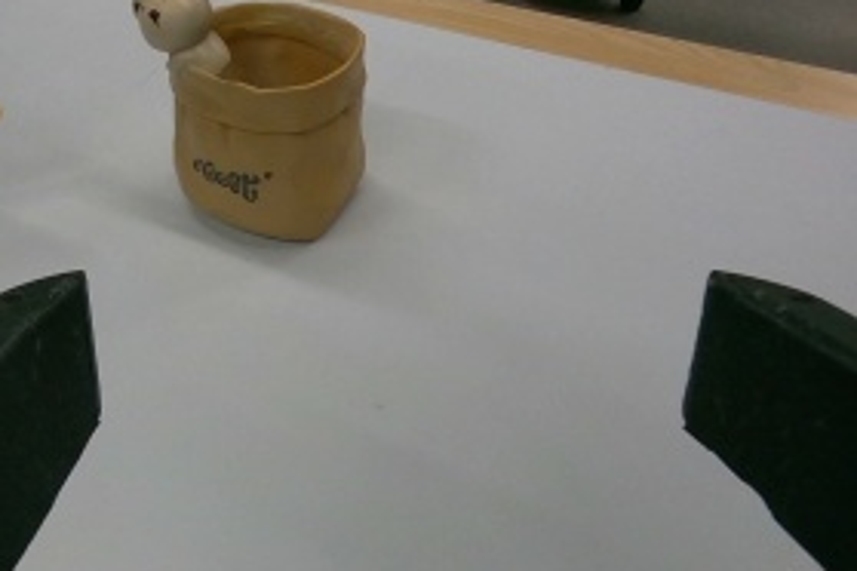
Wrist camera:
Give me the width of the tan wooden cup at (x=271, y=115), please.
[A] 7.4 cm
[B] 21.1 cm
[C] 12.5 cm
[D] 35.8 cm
[A]
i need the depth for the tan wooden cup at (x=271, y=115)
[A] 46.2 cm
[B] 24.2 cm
[B]
